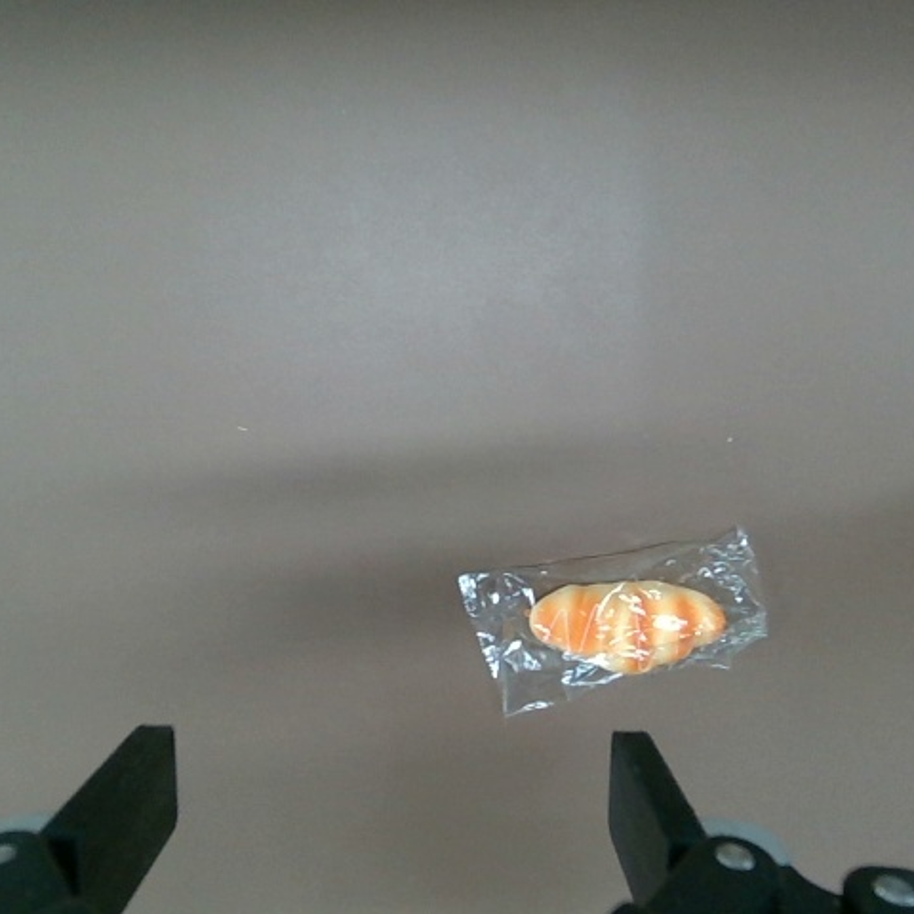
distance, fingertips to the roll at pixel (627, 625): 0.352 m
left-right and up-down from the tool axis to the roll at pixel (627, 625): right: 0.136 m, down: 0.104 m
